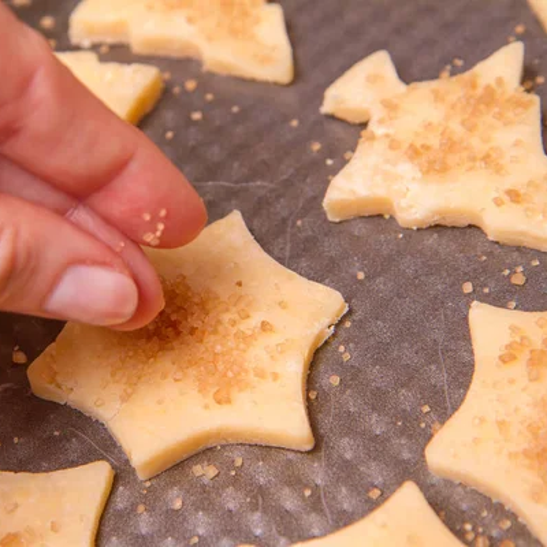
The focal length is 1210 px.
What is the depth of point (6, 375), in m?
0.251
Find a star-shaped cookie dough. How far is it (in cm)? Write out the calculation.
Position in the image: (201, 354)
Edge pixels: (45, 398), (338, 294)
Size in the image = √((338 − 45)² + (398 − 294)²) = 311 px
Physical size ≈ 6.1 cm
Distance = focal length × physical size / size in the image = 1210 × 6.1 / 311 = 23.7 cm
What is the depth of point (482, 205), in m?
0.247
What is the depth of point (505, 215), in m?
0.246
